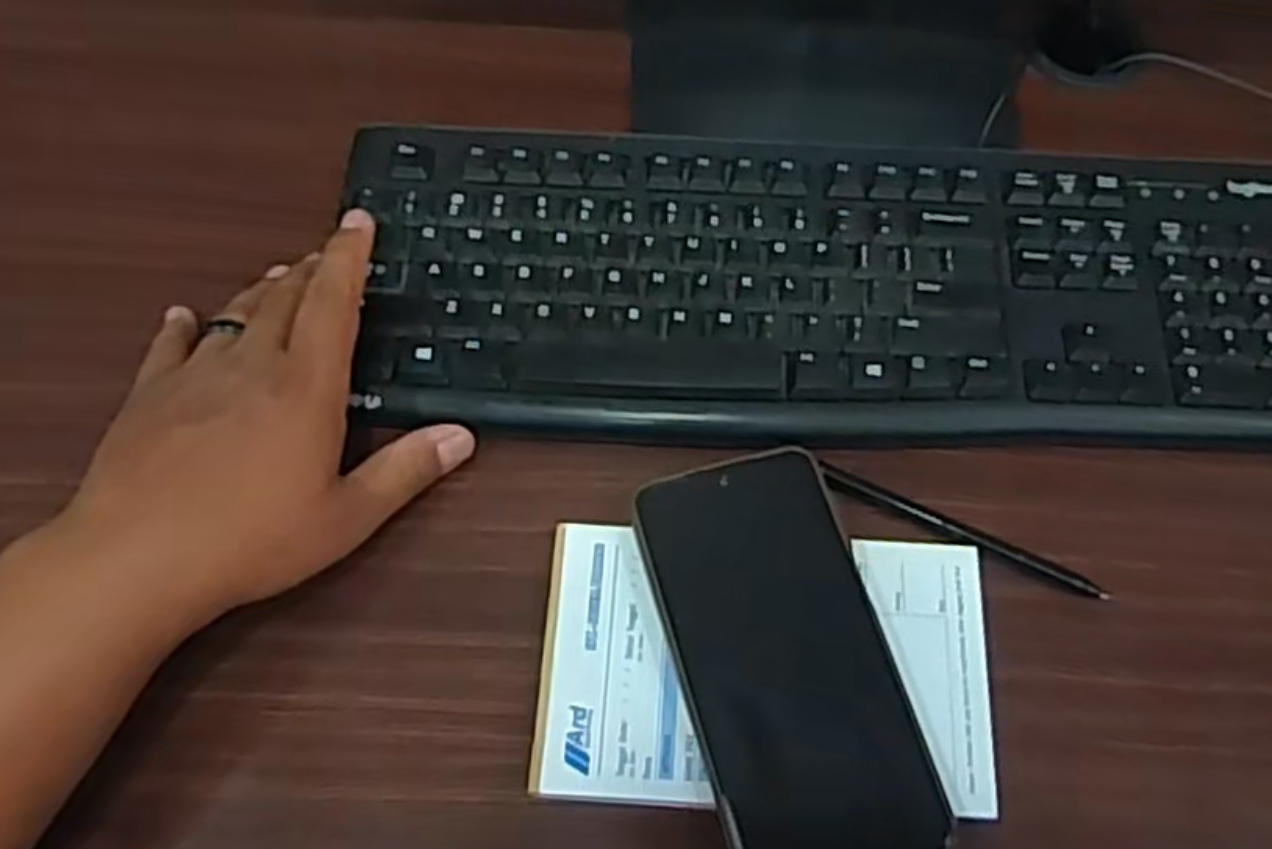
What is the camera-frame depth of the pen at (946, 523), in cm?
42.9
